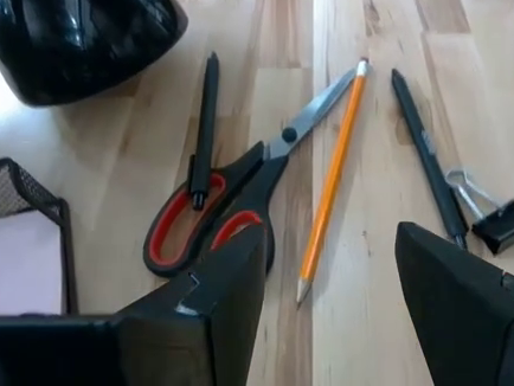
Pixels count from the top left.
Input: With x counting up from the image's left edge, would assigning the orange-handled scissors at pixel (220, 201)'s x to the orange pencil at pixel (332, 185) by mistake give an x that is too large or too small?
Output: too small
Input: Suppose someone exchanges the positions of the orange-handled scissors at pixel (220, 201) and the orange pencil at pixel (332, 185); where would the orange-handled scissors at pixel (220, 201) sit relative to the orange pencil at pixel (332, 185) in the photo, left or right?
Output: right
